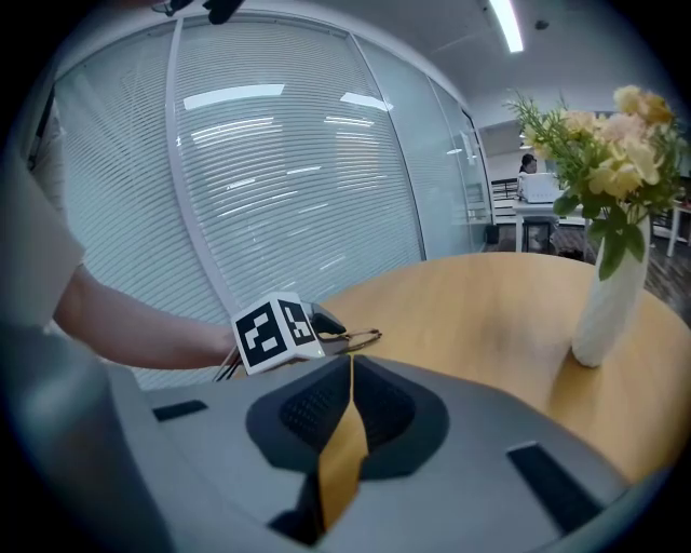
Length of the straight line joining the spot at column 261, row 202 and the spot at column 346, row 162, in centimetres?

42.3 centimetres

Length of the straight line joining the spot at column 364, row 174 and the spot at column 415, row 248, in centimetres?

58.2 centimetres

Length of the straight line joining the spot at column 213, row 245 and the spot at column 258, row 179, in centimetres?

26.6 centimetres

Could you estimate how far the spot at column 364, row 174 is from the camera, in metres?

0.722 metres

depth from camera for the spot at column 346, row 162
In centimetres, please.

65.5 centimetres

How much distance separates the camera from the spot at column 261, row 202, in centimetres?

48.7 centimetres

